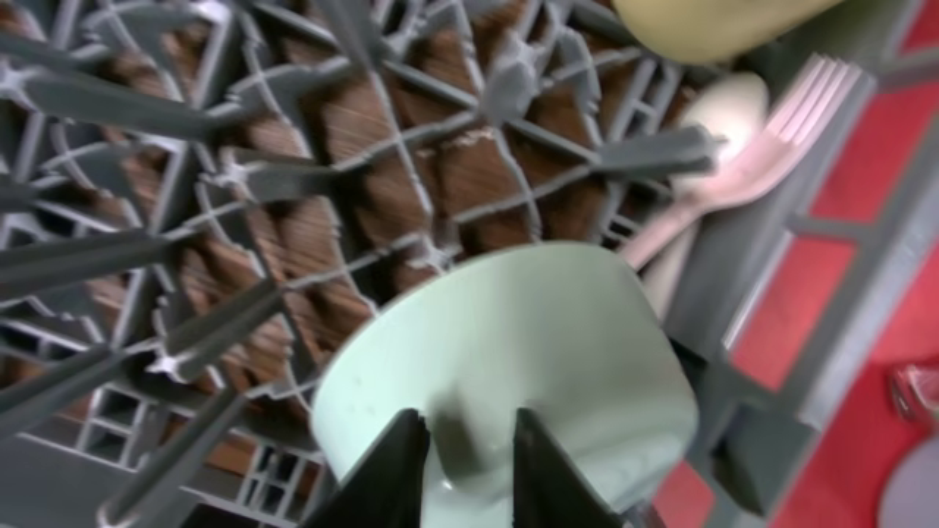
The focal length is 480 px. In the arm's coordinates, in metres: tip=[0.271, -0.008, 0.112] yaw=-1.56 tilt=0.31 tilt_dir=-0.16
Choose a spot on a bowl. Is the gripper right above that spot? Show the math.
Bowl: pixel (512, 338)
Where the gripper would land: (464, 423)
Gap right in the image ≈ 0.011 m
Gap up in the image ≈ 0.017 m
Image right, in the arm's axes = (cos(yaw), sin(yaw)) = (cos(-1.56), sin(-1.56)) = (0.011, -1.000)
Image up, in the arm's axes = (-sin(yaw), cos(yaw)) = (1.000, 0.011)
Move = gap right × image right + gap up × image up = 0.011 × (0.011, -1.000) + 0.017 × (1.000, 0.011) = (0.017, -0.011) m
New position = tip + move = (0.271, -0.008) + (0.017, -0.011) = (0.288, -0.019) m
Length of the move = √(0.017² + (-0.011)²) = 0.02025 m
Lined up (within 0.02 m)? 0.02025 ≥ 0.02, so no
